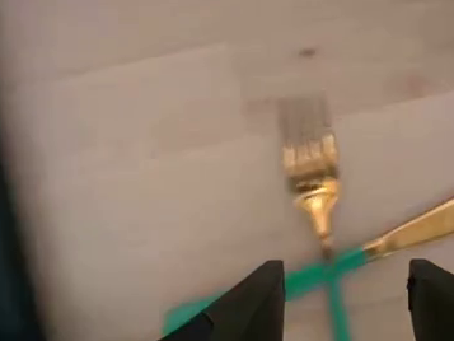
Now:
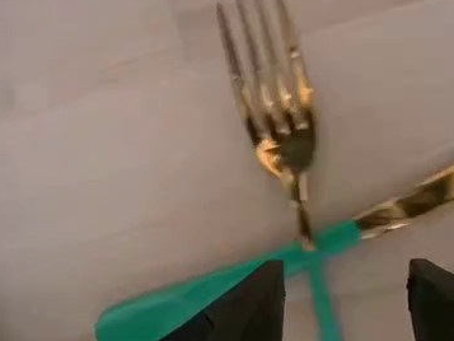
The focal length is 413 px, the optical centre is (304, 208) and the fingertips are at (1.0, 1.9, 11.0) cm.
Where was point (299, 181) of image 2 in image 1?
[323, 218]
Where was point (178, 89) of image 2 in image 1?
[241, 150]
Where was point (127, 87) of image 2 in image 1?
[206, 147]
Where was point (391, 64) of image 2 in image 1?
[391, 139]
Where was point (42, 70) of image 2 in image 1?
[146, 134]
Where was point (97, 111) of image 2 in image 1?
[181, 163]
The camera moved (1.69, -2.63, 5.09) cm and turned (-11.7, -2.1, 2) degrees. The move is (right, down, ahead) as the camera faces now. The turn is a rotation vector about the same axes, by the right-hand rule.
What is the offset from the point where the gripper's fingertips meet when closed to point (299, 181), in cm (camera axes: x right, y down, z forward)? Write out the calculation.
In image 1: (323, 218)
Lens distortion: small
Corrected for the turn = (323, 218) rotated by (11.7, 2.1, -2) degrees = (338, 132)
Shift in y = 132 - 181 = -49 px
Pixels from centre = 132 - 208 = -76 px
Depth = (focal length * move down - pixels from centre * move ahead) / shift = (413 * (-2.63) - (-76) * 5.09) / (-49) = (-1086.19 - (-386.84)) / (-49) = -699.35 / (-49) = 14.3 cm
Right of the camera = (x - centre x) * depth / focal length = (299 - 304) * 14.3 / 413 = -0.2 cm
Down from the camera = (y - centre y) * depth / focal length = (181 - 208) * 14.3 / 413 = -0.9 cm
Offset = (right, down, depth) - fingertips = (-0.2, -0.9, 14.3) - (1.0, 1.9, 11.0) = (-1.2, -2.8, 3.3) cm
Between the fingers? no
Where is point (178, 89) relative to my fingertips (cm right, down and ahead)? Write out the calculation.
In image 1: (241, 150)
Lens distortion: small
Corrected for the turn = (241, 150) rotated by (11.7, 2.1, -2) degrees = (250, 63)
Shift in x = 250 - 178 = 72 px
Pixels from centre = 250 - 304 = -54 px
Depth = (focal length * move right - pixels from centre * move ahead) / shift = (413 * 1.69 - (-54) * 5.09) / 72 = (697.97 - (-274.86)) / 72 = 972.83 / 72 = 13.5 cm
Right of the camera = (x - centre x) * depth / focal length = (178 - 304) * 13.5 / 413 = -4.1 cm
Down from the camera = (y - centre y) * depth / focal length = (89 - 208) * 13.5 / 413 = -3.9 cm
Offset = (right, down, depth) - fingertips = (-4.1, -3.9, 13.5) - (1.0, 1.9, 11.0) = (-5.1, -5.8, 2.5) cm
Between the fingers? no
